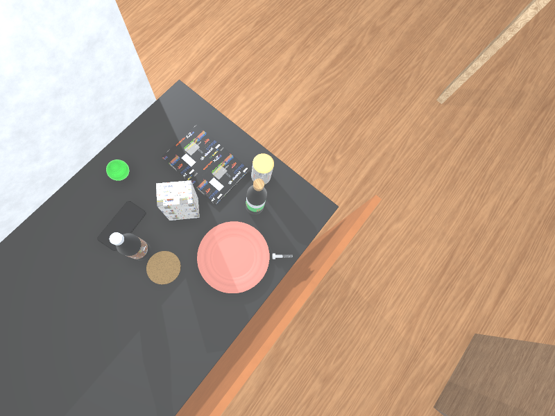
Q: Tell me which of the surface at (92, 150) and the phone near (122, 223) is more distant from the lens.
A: the surface at (92, 150)
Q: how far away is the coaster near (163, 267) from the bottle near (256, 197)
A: 371 millimetres
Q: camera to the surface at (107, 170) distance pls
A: 1064 millimetres
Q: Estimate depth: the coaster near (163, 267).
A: 1060 millimetres
